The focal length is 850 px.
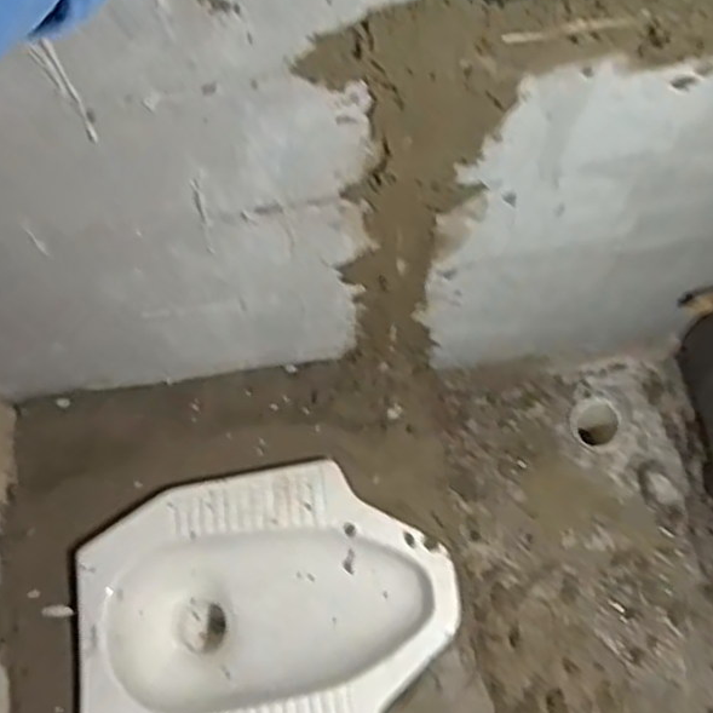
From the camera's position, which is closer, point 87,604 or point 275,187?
point 275,187

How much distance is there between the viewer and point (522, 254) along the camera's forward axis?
102.4cm

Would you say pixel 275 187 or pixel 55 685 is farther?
pixel 55 685

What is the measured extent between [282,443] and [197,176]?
1.782 ft

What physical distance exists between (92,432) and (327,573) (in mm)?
386

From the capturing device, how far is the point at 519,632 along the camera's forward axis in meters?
1.37

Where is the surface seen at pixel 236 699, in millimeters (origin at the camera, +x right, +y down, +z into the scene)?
(-158, 453, 1121)

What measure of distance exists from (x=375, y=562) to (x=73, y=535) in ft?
1.35

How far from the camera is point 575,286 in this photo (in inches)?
45.18

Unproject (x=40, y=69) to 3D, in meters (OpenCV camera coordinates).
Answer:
(-0.213, -0.194, 0.589)

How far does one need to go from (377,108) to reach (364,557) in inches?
26.64

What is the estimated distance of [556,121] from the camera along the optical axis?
2.476 feet

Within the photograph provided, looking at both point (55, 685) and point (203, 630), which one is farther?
point (203, 630)

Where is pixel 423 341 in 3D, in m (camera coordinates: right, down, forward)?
(0.098, -0.021, 1.246)

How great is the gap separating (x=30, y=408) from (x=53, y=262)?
1.367 ft

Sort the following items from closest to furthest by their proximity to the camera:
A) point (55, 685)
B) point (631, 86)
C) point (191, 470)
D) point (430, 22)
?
1. point (430, 22)
2. point (631, 86)
3. point (55, 685)
4. point (191, 470)

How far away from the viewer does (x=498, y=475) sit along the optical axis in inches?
56.90

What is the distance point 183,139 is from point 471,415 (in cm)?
90.0

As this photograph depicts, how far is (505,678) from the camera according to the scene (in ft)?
4.41

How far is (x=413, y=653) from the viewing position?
3.598 feet

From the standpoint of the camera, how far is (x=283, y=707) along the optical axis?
1078 millimetres

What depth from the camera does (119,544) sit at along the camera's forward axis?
44.80 inches

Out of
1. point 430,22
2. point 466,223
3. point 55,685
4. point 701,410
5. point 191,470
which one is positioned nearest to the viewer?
point 430,22
